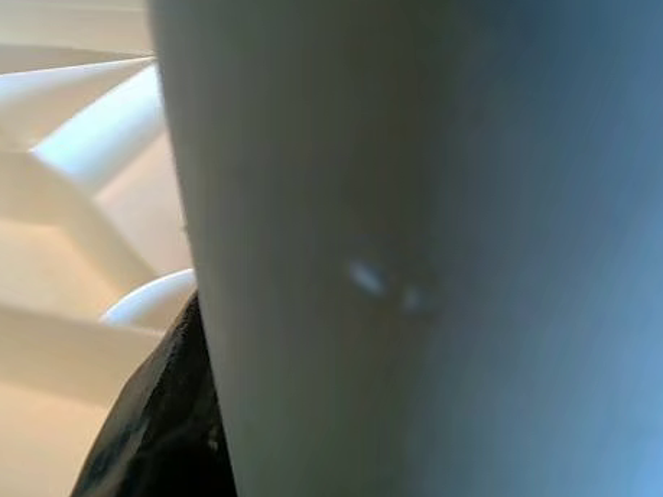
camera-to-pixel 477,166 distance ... 45 mm.
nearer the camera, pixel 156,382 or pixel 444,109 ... Pixel 444,109.
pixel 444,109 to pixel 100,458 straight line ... 49 mm.
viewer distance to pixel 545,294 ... 49 mm.
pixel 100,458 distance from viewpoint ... 63 mm.
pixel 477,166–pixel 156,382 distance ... 42 mm.
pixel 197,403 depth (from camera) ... 63 mm.
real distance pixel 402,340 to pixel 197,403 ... 23 mm.
